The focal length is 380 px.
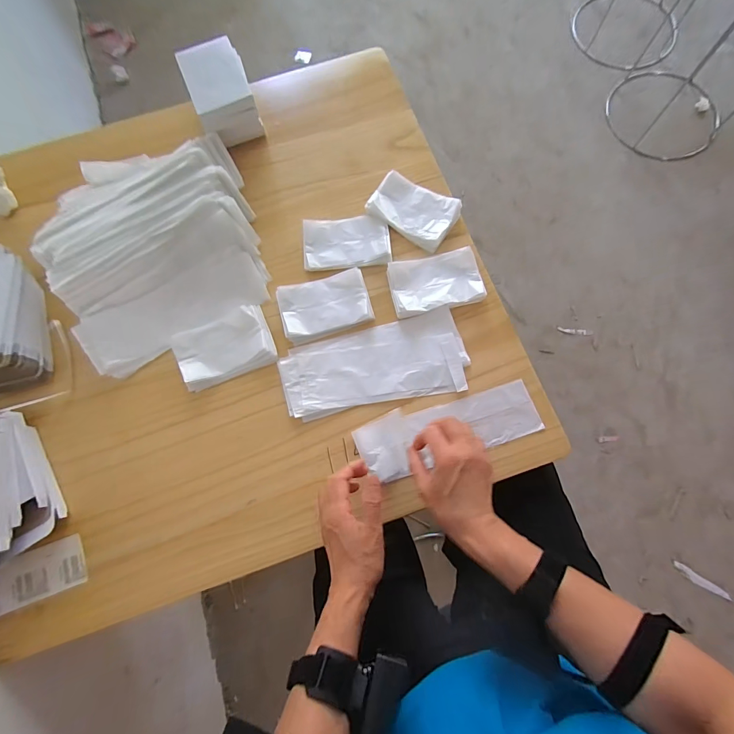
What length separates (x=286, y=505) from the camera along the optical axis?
0.49 m

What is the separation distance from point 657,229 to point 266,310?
110.7 centimetres

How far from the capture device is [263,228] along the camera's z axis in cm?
59.3

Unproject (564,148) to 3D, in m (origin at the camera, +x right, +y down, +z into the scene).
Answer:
(0.594, -0.658, 1.137)

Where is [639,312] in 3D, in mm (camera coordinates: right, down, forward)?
(720, -145, 997)

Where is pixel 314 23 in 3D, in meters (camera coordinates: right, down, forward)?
(-0.174, -1.144, 1.260)

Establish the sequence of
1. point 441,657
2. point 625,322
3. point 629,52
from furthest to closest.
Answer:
1. point 629,52
2. point 625,322
3. point 441,657

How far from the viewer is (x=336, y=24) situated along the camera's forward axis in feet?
4.12

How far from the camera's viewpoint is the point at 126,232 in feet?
1.74

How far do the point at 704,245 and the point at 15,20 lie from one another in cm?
183.8

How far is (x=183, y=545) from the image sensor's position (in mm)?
474

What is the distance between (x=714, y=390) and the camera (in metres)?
0.94

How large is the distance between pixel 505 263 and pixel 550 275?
12.5 centimetres

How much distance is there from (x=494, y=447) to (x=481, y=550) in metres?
0.17

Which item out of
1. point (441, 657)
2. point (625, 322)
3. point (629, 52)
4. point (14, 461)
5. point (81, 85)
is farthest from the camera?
point (629, 52)

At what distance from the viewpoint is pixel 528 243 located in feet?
3.52

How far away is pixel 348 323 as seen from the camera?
540mm

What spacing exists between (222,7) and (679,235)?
160.0cm

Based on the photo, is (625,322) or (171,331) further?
(625,322)

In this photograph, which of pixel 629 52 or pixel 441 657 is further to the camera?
pixel 629 52

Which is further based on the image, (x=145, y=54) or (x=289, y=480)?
(x=145, y=54)

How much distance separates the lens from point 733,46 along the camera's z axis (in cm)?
117.3

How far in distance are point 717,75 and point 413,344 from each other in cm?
155.2
